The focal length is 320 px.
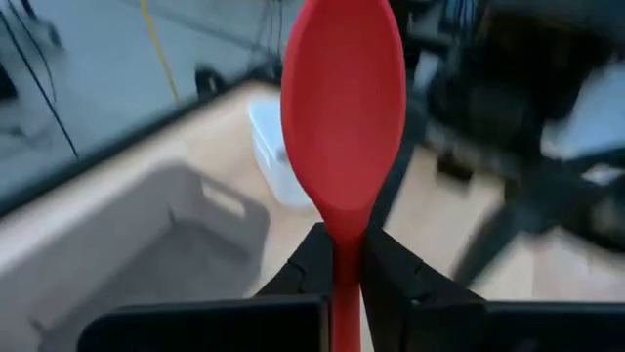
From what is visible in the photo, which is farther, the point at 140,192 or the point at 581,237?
the point at 140,192

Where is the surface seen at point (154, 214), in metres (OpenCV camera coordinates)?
(-0.169, 0.037, 0.332)

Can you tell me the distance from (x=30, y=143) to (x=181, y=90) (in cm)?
88.9

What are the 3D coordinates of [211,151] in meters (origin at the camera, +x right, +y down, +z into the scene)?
(-0.153, -0.042, 0.468)

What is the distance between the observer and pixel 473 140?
0.16 meters

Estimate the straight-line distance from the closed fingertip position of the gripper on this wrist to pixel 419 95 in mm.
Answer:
90

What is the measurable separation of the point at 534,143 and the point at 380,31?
0.11 meters

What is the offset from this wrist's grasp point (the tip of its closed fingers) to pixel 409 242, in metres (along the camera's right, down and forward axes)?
(0.104, 0.058, 0.273)

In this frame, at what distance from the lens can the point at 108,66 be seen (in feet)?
7.60

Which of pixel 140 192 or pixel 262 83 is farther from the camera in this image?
pixel 262 83

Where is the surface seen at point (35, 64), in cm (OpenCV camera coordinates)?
(-200.0, -82.4, 224.3)

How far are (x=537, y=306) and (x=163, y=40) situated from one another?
3.25m

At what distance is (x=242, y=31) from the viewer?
3065mm

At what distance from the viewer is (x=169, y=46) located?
266.5cm

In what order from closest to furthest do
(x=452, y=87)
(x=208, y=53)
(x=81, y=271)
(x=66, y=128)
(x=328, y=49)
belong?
(x=328, y=49) < (x=452, y=87) < (x=81, y=271) < (x=66, y=128) < (x=208, y=53)

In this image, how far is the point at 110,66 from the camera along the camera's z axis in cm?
232.0

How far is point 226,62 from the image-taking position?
2563mm

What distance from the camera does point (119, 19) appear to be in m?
3.00

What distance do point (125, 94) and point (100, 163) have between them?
2.00m

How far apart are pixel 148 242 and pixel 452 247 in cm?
34.9

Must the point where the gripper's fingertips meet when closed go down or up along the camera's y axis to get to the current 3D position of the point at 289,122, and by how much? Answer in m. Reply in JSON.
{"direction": "up", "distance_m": 0.035}

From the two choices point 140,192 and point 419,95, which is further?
point 140,192

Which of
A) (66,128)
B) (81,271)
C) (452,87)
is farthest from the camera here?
(66,128)

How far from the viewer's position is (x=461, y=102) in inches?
6.21

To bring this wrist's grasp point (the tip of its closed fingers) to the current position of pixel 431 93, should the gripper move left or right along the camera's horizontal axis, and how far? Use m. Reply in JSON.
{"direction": "right", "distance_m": 0.049}

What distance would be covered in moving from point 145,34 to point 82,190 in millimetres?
3002

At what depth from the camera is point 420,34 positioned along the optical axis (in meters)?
0.75
